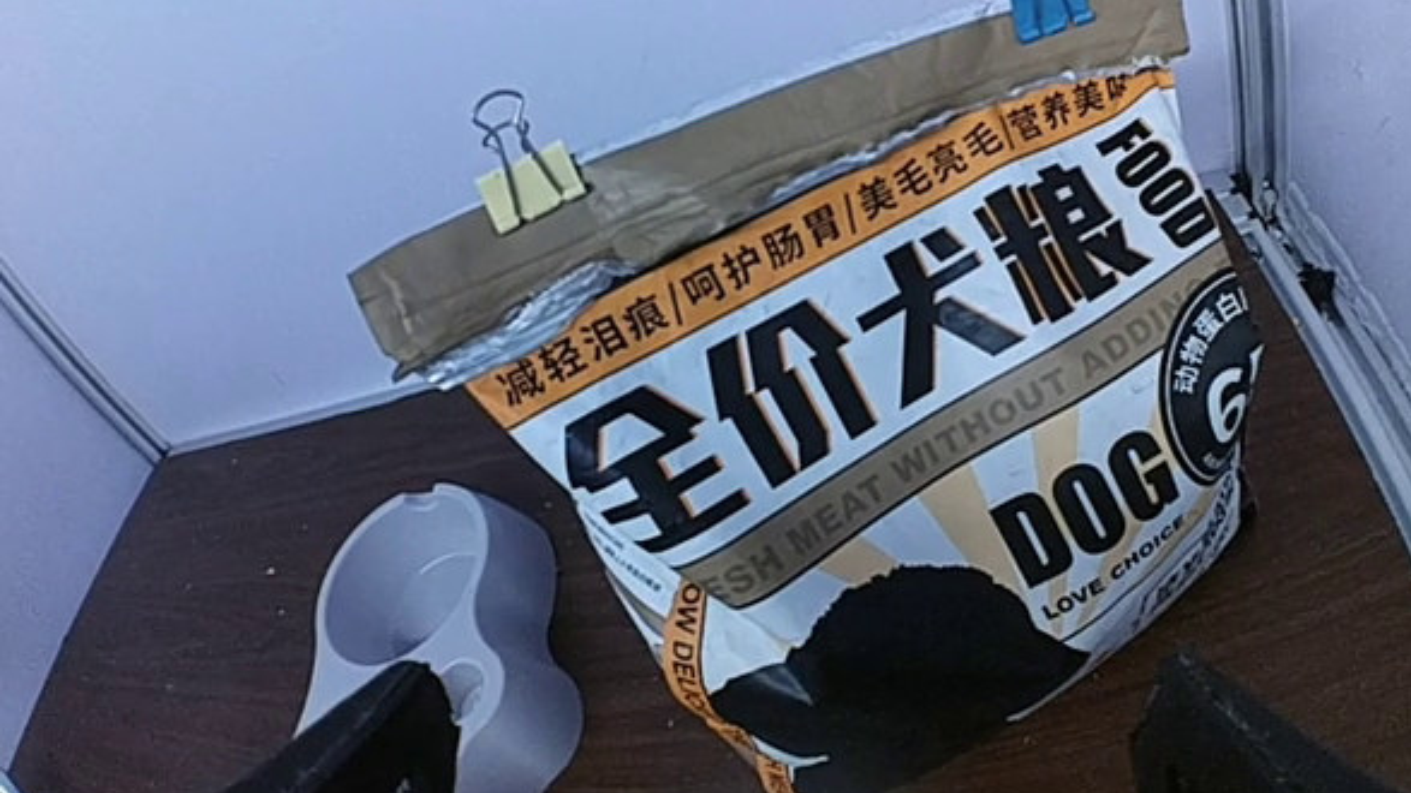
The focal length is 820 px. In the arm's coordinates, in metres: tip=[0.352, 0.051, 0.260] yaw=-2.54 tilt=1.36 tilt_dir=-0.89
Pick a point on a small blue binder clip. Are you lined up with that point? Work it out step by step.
Small blue binder clip: pixel (1049, 8)
Where the gripper would land if lowered straight down: below the image
Gap right in the image ≈ 0.082 m
Gap up in the image ≈ 0.180 m
Image right, in the arm's axes = (cos(yaw), sin(yaw)) = (cos(-2.54), sin(-2.54)) = (-0.824, -0.566)
Image up, in the arm's axes = (-sin(yaw), cos(yaw)) = (0.566, -0.824)
Move = gap right * image right + gap up * image up = 0.082 * (-0.824, -0.566) + 0.180 * (0.566, -0.824) = (0.034, -0.195) m
Target = tip + move = (0.352, 0.051) + (0.034, -0.195) = (0.386, -0.144) m
Distance to move = sqrt(0.034^2 + (-0.195)^2) = 0.198 m
Lined up (within 0.02 m)? 0.198 >= 0.02, so no
